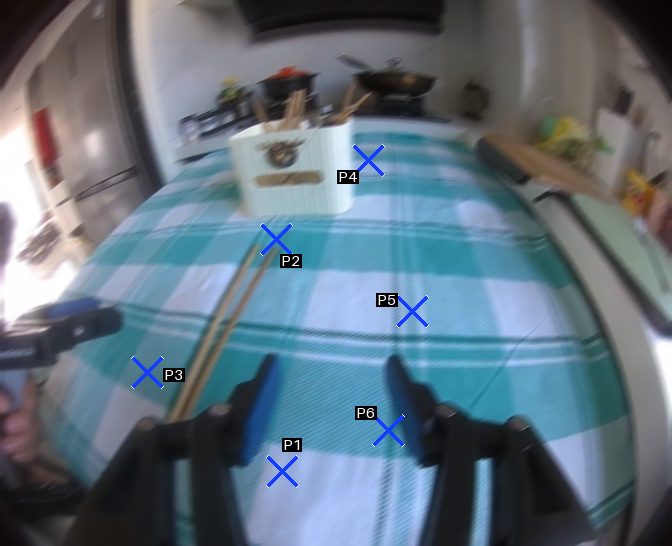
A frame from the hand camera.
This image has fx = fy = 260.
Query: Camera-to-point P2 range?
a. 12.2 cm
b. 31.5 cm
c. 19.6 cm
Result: b. 31.5 cm
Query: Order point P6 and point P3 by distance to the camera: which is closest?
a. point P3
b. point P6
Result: b. point P6
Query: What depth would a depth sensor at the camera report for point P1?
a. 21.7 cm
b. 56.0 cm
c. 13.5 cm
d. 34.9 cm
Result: c. 13.5 cm
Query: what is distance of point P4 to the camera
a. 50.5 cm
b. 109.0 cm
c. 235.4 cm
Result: a. 50.5 cm
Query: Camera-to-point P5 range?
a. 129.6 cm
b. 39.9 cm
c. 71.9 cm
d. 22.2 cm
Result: d. 22.2 cm
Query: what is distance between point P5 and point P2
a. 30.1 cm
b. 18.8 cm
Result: b. 18.8 cm
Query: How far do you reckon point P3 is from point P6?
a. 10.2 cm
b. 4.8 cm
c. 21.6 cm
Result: c. 21.6 cm
